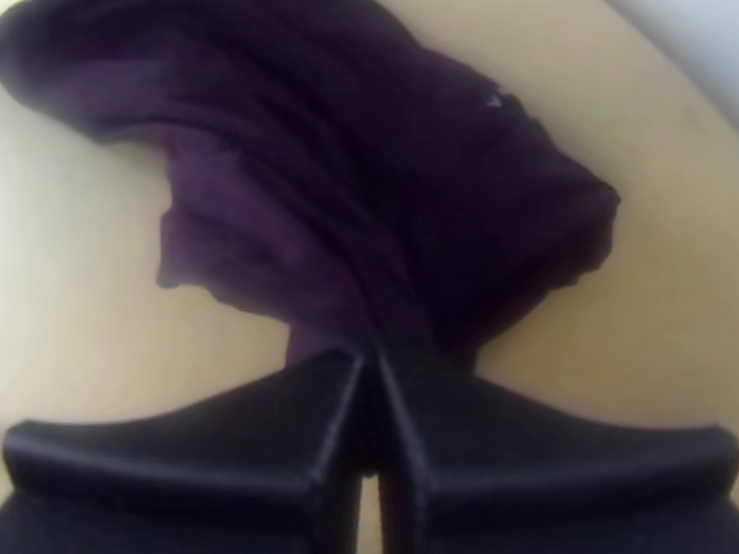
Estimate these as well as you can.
Let me know the depth of the t-shirt located at x=296, y=95. I need it in cm.
Answer: 37 cm from the camera.
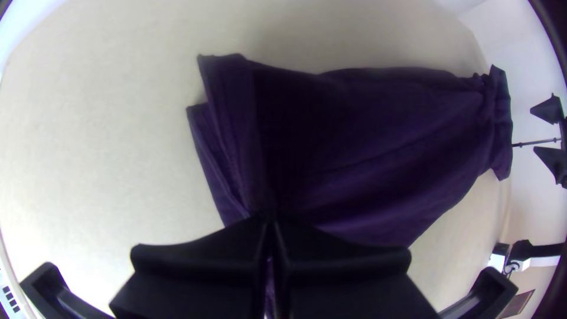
Let me know the depth of the t-shirt located at x=365, y=141. I need it in cm.
Answer: 14 cm from the camera.
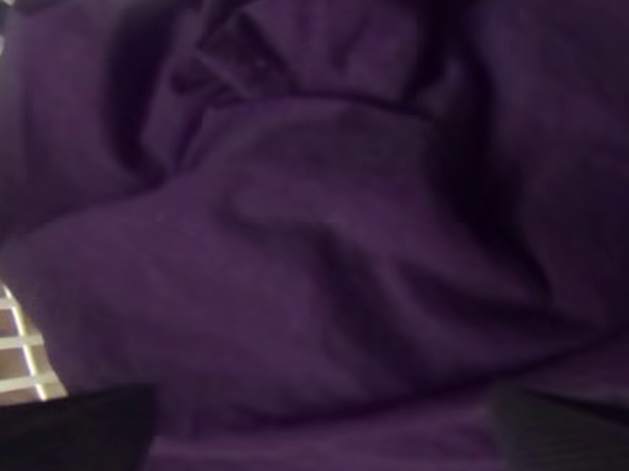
Let me know the depth of the cloth located at x=363, y=227. I need it in cm.
Answer: 16 cm from the camera.
